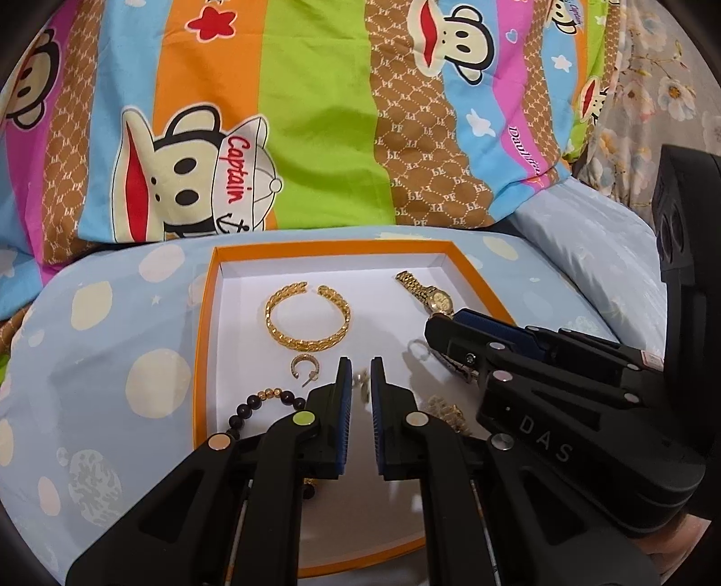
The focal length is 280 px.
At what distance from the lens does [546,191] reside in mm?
422

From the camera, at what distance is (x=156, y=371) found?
138mm

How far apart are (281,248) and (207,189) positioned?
14.2 centimetres

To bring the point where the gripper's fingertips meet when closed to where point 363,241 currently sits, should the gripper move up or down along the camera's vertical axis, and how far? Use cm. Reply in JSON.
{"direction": "up", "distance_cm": 7.6}

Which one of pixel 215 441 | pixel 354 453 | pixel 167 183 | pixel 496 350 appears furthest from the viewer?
pixel 167 183

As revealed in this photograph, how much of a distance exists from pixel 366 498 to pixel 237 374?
102mm

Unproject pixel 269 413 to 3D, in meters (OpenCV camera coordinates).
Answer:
(-0.050, 0.067, 0.139)

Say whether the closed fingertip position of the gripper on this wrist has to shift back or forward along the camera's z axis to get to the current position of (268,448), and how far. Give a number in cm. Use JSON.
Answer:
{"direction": "back", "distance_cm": 6.6}

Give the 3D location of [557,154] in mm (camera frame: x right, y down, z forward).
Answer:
(468, -327, 471)

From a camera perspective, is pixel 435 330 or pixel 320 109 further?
pixel 320 109

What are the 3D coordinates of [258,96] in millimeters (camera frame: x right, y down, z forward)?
(-119, -230, 248)

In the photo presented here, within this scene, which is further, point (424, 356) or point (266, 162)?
point (266, 162)

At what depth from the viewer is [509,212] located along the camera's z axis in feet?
1.158

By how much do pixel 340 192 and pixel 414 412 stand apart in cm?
28.9

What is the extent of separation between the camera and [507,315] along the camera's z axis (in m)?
0.186

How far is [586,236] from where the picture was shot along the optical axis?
330 mm

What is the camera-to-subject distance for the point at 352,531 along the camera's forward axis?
0.099 meters

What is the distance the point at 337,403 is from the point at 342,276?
14.7 centimetres

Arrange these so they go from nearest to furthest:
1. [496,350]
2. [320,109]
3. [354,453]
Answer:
[496,350] < [354,453] < [320,109]

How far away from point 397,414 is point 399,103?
37.7cm

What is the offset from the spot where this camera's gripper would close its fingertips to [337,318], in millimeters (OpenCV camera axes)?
(-16, -17, 65)

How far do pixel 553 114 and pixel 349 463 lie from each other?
2.597ft

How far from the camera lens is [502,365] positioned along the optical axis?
0.093m

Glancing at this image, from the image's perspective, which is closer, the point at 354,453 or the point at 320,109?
the point at 354,453

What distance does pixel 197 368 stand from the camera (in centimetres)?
12.0

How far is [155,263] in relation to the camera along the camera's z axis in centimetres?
19.9

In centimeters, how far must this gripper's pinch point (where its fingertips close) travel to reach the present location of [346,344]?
5.3
